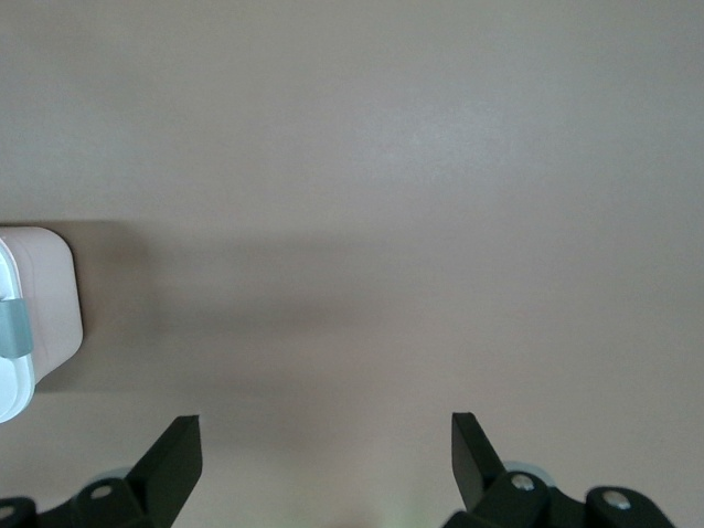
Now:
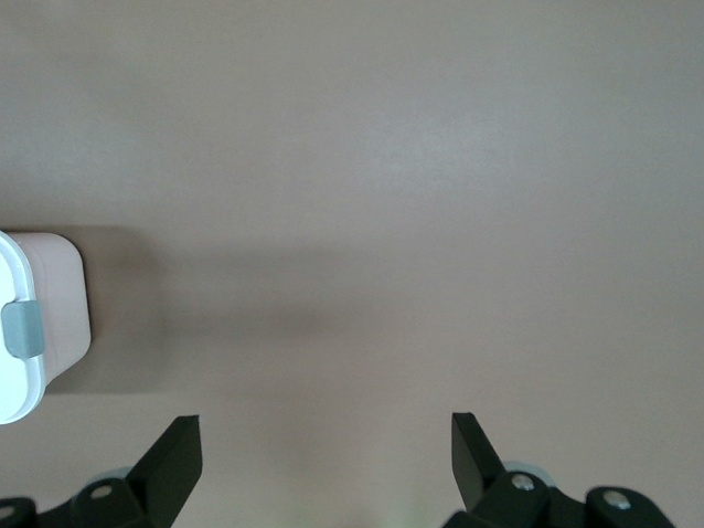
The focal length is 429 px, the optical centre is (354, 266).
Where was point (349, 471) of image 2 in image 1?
[347, 467]
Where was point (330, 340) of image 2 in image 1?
[327, 336]
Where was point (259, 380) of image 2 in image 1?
[255, 376]
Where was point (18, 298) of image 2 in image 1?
[3, 297]
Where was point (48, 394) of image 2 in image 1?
[38, 393]
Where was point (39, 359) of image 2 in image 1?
[27, 358]
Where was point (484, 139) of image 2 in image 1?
[485, 128]
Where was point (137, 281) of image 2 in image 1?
[129, 276]
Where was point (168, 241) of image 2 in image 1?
[160, 235]
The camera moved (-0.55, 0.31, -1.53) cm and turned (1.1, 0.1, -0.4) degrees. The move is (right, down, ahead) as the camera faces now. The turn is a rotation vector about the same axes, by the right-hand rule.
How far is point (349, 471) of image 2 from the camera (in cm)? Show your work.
In image 1: (347, 467)
Lens distortion: small
Corrected for the turn = (347, 467) rotated by (-1.1, -0.1, 0.4) degrees = (345, 477)
Parallax in y = 477 − 471 = 6 px, too small to triangulate
Estimated depth ≈ 66.3 cm
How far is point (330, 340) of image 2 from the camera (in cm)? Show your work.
In image 1: (327, 336)
Lens distortion: small
Corrected for the turn = (327, 336) rotated by (-1.1, -0.1, 0.4) degrees = (326, 344)
Parallax in x = 326 − 330 = -4 px, too small to triangulate
Estimated depth ≈ 62.7 cm
